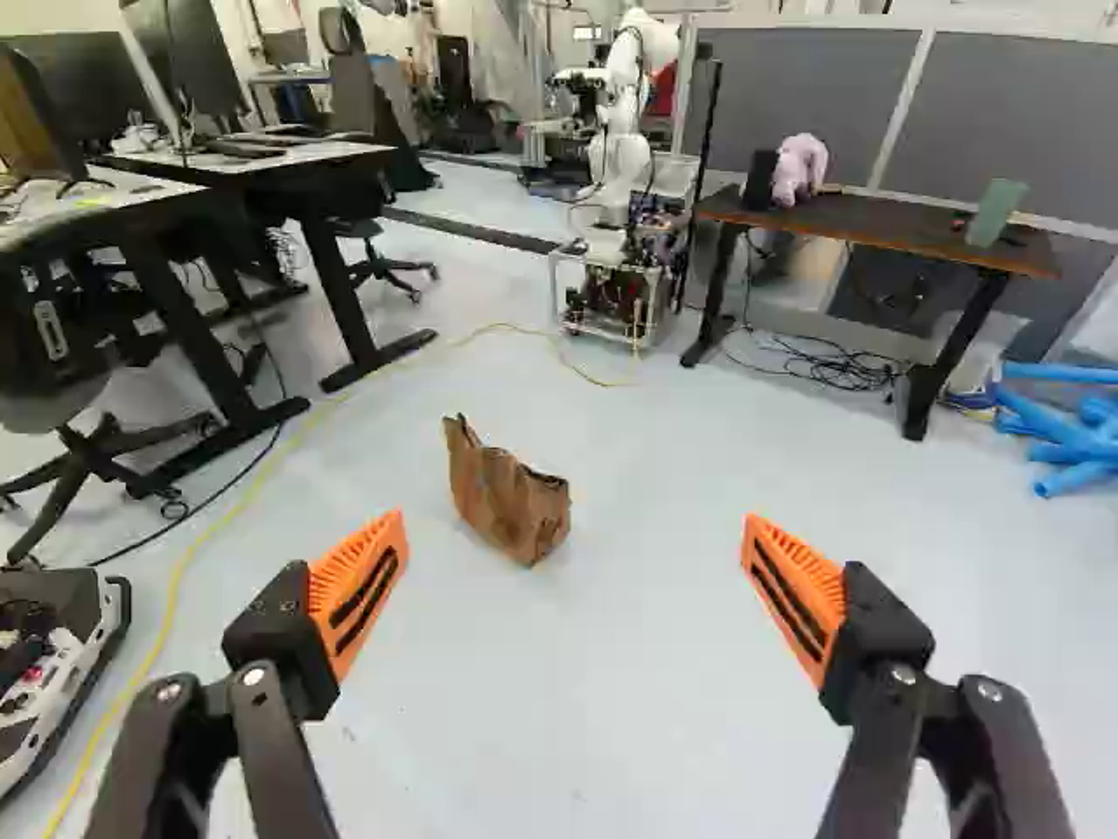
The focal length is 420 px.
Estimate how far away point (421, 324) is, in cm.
216.5
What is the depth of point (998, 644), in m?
0.949
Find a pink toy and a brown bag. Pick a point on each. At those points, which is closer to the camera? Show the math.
Pink toy: pixel (799, 168), depth ≈ 149.2 cm
Brown bag: pixel (509, 493), depth ≈ 102.3 cm
Depths: 102.3 < 149.2
Closer to the camera: brown bag
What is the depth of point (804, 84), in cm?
162.5
